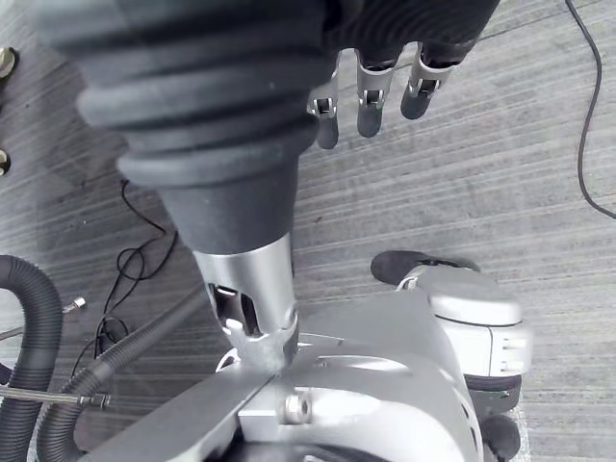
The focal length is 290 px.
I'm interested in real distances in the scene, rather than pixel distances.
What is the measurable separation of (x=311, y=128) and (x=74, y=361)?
1.243 m

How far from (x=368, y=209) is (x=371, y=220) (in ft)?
0.094

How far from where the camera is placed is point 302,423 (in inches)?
3.47

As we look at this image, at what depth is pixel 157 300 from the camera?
877mm

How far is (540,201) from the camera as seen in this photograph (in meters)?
0.554

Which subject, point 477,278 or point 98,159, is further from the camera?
point 98,159

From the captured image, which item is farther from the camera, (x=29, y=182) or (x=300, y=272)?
(x=29, y=182)

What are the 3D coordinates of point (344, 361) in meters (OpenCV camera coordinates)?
(0.018, 0.049, 0.119)

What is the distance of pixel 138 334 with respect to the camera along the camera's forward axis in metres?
0.516

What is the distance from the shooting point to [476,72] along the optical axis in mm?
627

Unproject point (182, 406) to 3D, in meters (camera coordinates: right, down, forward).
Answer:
(-0.035, 0.049, 0.085)

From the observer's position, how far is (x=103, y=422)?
35.01 inches

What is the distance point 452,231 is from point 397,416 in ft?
1.930

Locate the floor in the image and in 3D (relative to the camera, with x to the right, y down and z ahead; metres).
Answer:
(500, 192), at (0.399, -0.097, 0.580)

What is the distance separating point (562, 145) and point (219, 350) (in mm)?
887

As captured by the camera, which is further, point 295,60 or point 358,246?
point 358,246

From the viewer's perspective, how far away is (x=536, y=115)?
22.66 inches

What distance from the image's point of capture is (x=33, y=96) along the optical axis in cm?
126.4
